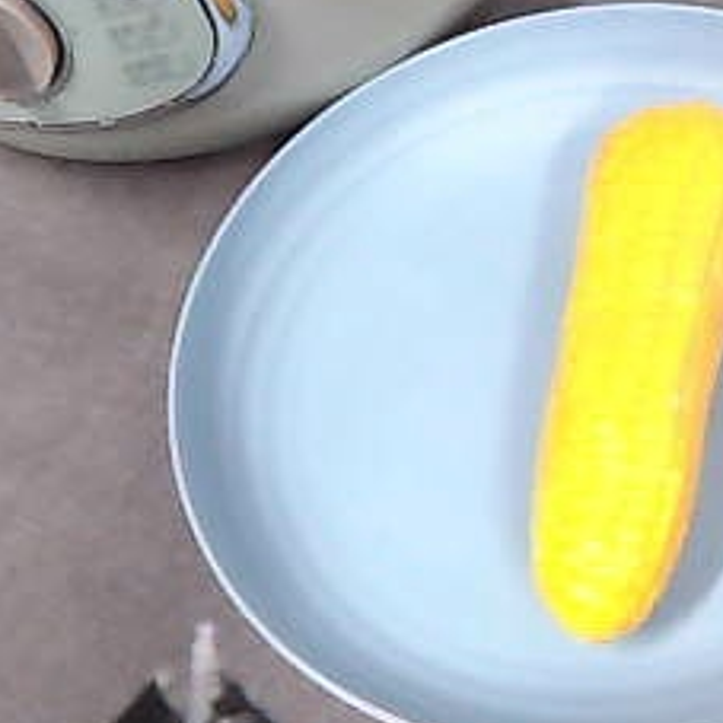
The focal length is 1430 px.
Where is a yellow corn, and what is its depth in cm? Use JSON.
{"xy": [673, 183], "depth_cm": 33.1}
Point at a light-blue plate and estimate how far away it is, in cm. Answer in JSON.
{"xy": [377, 294], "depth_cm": 38.6}
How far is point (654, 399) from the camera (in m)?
0.311
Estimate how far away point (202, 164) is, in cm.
43.3
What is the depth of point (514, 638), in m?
0.333
